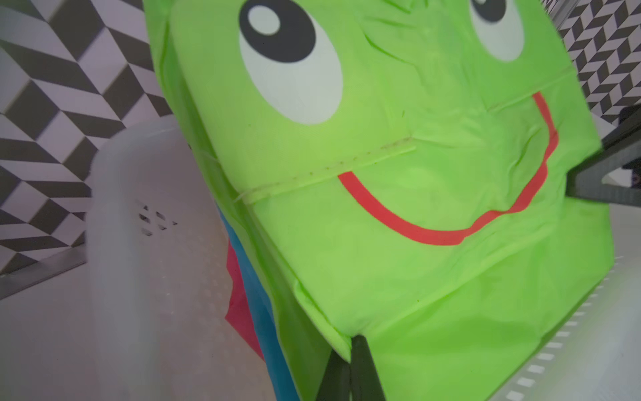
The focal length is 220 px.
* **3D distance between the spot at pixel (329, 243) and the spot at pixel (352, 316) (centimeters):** 2.7
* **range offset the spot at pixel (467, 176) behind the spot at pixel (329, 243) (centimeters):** 3.3
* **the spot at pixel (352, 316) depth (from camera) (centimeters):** 8.6
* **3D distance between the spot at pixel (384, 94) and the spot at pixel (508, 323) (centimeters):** 14.1
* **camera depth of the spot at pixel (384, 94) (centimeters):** 10.8
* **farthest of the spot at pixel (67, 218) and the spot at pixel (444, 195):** spot at pixel (67, 218)
